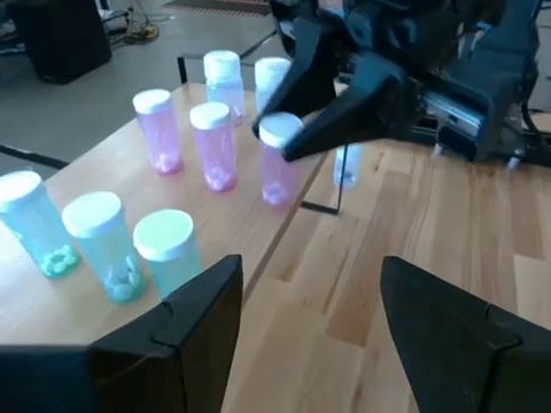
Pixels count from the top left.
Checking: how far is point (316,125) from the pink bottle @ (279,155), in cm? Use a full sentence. Going straight from point (316,125) to the pink bottle @ (279,155) covers 2.9 cm.
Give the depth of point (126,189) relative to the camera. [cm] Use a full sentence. Measured from the camera, point (126,189) is 28.7 cm away.
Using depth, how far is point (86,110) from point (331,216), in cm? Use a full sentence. The estimated distance from point (331,216) to point (86,110) is 249.8 cm.
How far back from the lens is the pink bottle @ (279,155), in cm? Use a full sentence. The distance between the lens and the pink bottle @ (279,155) is 22.5 cm.
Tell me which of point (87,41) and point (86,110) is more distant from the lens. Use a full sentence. Of the pair point (87,41) and point (86,110), the one farther out is point (87,41).
